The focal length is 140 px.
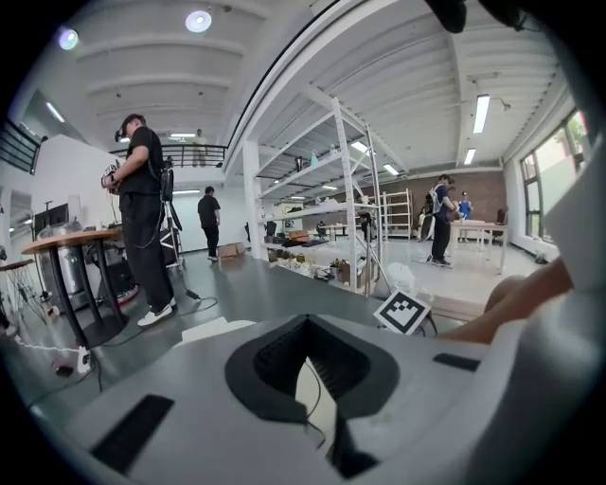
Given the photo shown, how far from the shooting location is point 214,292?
4.339 ft

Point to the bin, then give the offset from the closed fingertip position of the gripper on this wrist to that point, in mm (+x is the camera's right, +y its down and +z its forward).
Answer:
[214,330], offset (-198, 128, 136)

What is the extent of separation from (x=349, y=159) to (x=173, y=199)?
5.886 m

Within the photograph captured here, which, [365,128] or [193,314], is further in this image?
[365,128]

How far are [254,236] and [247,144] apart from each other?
1.844m

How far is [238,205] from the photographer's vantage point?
5.501 m

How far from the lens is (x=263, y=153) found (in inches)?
119.25

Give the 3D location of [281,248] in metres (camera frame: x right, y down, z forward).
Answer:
(-0.326, 0.065, 2.010)

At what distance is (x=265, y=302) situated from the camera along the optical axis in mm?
1113

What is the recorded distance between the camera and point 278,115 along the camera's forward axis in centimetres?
202.9

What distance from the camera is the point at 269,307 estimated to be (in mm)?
1038

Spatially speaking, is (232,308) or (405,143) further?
(405,143)

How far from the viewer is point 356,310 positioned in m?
0.896

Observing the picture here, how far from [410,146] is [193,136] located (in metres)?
8.782

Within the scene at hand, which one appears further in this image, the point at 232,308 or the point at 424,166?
the point at 424,166

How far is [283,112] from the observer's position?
197.0 centimetres

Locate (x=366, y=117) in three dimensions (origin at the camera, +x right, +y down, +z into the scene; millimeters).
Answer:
(1250, -2541, 2185)

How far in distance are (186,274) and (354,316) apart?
2549mm
